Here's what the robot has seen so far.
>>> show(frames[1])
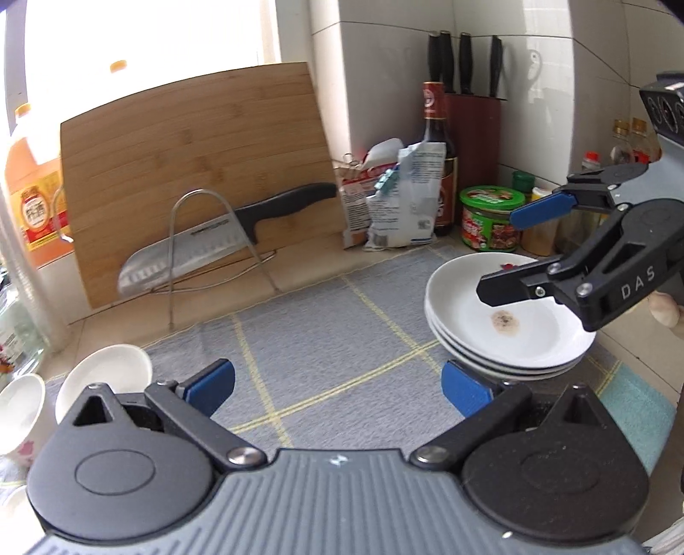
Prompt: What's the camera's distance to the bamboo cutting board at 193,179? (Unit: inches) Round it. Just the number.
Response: 13

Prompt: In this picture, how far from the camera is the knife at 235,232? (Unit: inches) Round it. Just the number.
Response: 14

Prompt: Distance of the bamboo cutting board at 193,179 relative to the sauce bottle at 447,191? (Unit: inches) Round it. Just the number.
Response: 14

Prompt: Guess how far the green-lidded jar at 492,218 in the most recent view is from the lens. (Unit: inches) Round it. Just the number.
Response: 16

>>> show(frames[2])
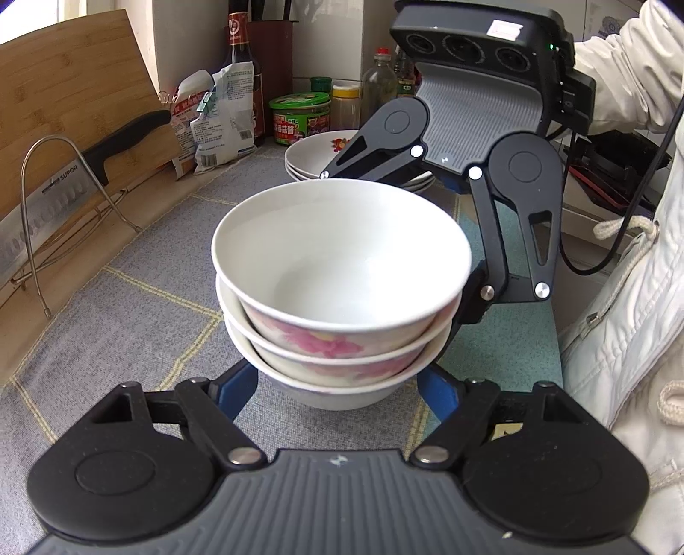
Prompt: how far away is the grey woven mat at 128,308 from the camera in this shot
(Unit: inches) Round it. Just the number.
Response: 9

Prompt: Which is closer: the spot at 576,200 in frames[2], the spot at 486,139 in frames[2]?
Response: spot at 486,139 in frames[2]

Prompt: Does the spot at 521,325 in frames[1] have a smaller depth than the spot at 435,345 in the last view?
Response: no

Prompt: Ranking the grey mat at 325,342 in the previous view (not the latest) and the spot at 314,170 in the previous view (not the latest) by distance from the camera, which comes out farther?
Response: spot at 314,170 in the previous view (not the latest)

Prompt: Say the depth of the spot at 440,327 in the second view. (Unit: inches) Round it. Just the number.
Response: 4

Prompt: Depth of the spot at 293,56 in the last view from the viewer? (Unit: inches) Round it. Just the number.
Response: 20

